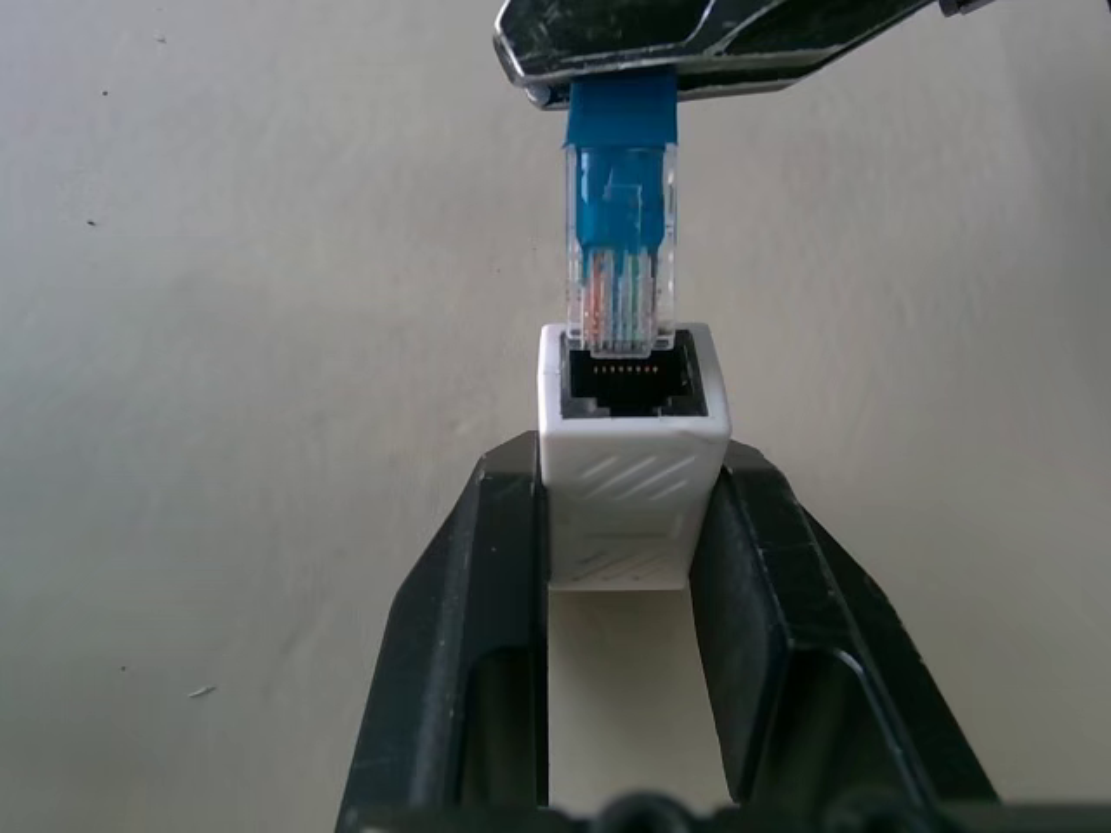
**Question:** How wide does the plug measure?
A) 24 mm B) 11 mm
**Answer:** B)

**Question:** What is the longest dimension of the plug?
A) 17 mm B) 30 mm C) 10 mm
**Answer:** B)

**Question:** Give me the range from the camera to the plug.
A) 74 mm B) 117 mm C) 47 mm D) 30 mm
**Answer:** A)

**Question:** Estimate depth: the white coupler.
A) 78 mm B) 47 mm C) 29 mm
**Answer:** A)

